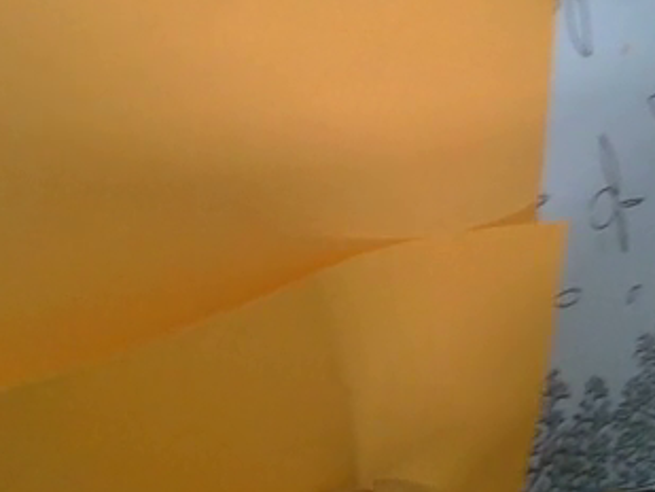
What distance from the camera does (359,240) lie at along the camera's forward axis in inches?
3.67

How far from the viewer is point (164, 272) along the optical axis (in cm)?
7.9

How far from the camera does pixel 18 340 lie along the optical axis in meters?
0.071

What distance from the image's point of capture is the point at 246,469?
0.083 metres

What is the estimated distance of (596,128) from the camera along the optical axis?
12.1cm

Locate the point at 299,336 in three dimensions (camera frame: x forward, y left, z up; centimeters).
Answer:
(8.5, 0.3, -0.9)

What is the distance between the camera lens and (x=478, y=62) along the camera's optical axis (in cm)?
10.2

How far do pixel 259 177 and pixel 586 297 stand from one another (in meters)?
0.066

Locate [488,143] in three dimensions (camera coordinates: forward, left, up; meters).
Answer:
(0.105, -0.021, 0.013)

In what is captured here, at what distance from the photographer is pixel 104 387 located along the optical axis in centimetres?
7.4

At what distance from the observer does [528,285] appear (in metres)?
0.116

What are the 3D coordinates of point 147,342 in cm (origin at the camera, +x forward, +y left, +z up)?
(7.6, 1.6, -0.9)

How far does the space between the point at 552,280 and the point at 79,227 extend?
7.3 cm

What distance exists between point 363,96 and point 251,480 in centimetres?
4.2

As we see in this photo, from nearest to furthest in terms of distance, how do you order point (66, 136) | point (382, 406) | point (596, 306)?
point (66, 136) → point (382, 406) → point (596, 306)

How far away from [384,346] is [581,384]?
52 millimetres

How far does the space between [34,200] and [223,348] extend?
0.073ft

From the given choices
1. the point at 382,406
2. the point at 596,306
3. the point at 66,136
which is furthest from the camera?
the point at 596,306

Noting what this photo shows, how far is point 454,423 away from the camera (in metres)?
0.107

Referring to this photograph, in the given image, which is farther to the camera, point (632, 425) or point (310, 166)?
point (632, 425)

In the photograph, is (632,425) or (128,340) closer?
(128,340)

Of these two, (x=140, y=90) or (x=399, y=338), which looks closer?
(x=140, y=90)

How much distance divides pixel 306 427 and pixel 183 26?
0.042 m
